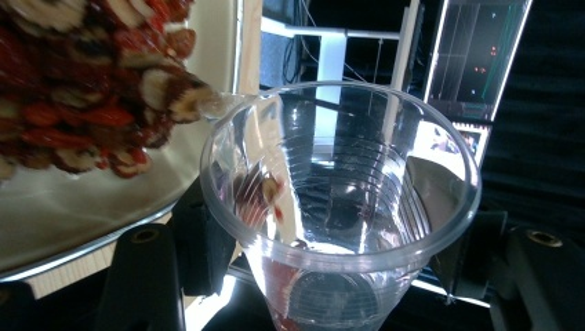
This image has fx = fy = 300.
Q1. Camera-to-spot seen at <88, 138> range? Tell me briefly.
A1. The spot seen at <88, 138> is at a depth of 91mm.

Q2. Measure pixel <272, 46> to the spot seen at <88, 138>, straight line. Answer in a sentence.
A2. The spot seen at <88, 138> lies at a distance from pixel <272, 46> of about 1734mm.

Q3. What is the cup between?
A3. The cup is between the two black gripper fingers.

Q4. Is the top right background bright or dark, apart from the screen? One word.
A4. Dark

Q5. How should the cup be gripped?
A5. Grip it gently, since its thin plastic sides could crumple if squeezed hard.

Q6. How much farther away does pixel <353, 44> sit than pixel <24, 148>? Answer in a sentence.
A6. Behind pixel <24, 148>, at a greater camera distance, sits pixel <353, 44>, by 1796mm.

